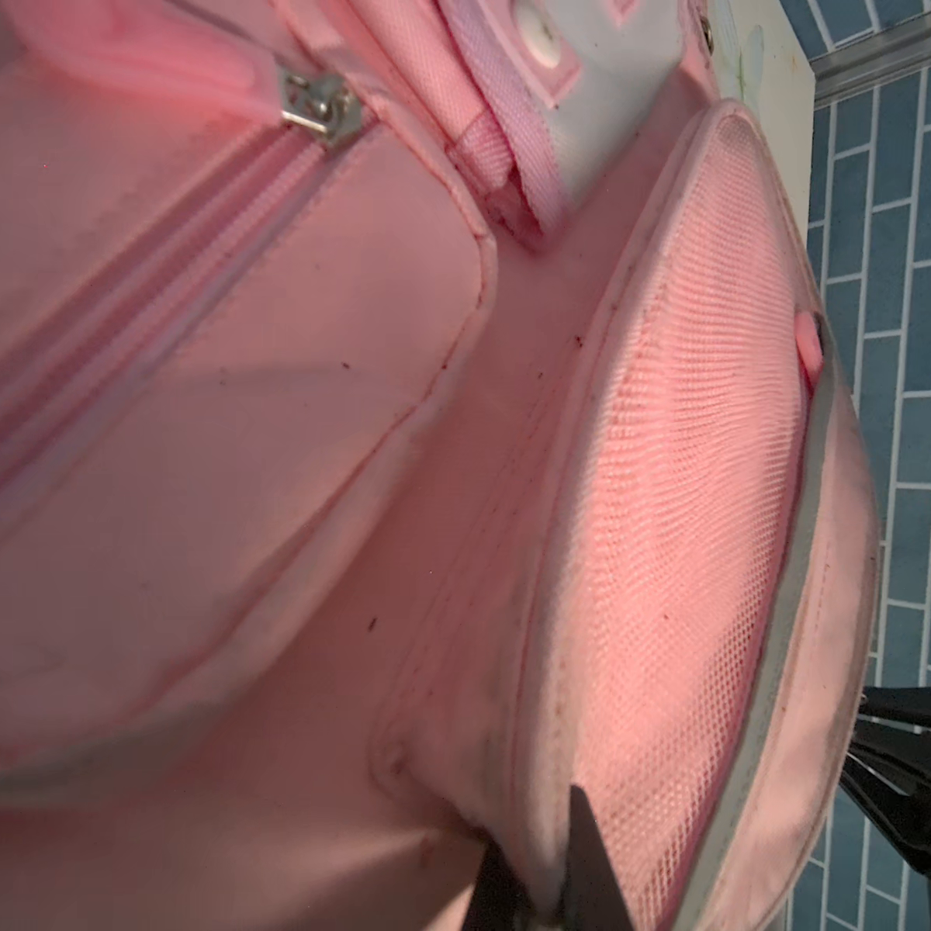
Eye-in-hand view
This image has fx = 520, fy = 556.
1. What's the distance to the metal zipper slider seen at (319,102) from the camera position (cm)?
8.2 cm
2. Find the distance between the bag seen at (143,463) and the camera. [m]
0.067 m
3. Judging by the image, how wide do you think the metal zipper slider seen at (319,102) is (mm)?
12 mm
